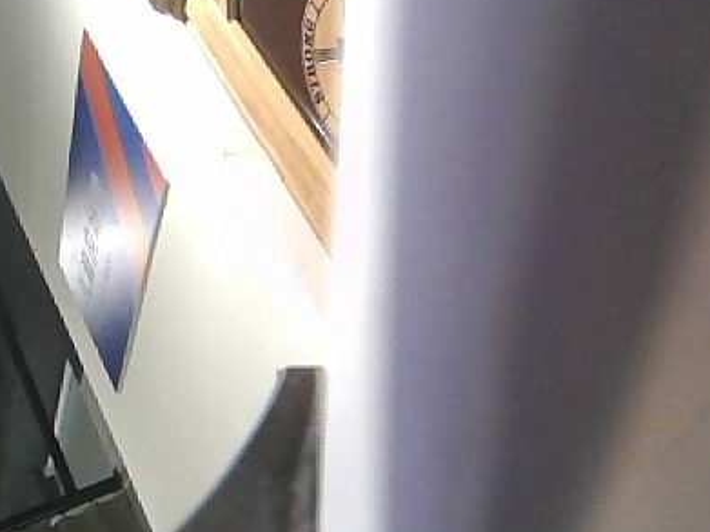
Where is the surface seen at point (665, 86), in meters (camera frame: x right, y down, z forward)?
(0.055, -0.032, 0.160)

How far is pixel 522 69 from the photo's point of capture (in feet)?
0.259

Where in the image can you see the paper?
[621, 162]

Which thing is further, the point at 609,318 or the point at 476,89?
the point at 609,318

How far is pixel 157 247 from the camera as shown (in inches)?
54.31

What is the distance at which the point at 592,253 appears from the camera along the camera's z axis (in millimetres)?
99

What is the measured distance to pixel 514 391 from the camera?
0.315 feet

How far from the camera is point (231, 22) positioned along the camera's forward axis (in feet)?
3.148

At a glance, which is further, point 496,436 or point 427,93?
point 496,436

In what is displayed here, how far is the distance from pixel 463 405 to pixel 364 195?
22 mm

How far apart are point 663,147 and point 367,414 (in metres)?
0.193

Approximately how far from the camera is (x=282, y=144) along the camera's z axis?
93.0 cm

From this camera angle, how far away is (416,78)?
74 millimetres

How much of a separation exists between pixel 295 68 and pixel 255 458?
2.685ft

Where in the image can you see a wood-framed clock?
(304,0)

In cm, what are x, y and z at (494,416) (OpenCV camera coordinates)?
(1.4, 1.5, 9.0)

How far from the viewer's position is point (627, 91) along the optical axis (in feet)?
0.260

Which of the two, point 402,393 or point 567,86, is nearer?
point 567,86
